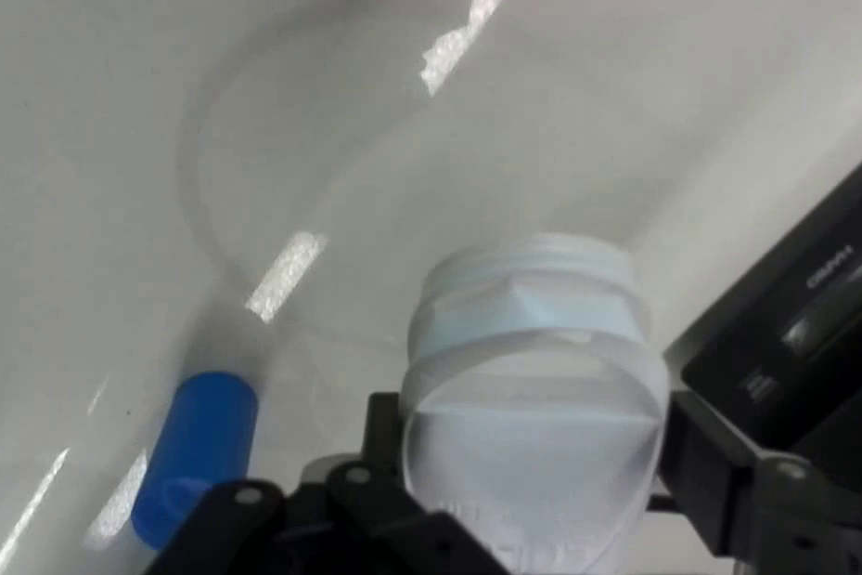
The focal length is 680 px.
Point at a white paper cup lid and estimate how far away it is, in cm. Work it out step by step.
Pixel: (535, 372)
Edges: (401, 388), (666, 419)
Size in the image = sqrt((666 - 401)^2 + (419 - 388)^2) = 267 px
True size: about 5.8 cm
Distance = focal length * true size / size in the image = 680 * 5.8 / 267 = 14.8 cm
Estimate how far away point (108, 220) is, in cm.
21.1
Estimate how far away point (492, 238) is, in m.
0.228
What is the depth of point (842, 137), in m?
0.225
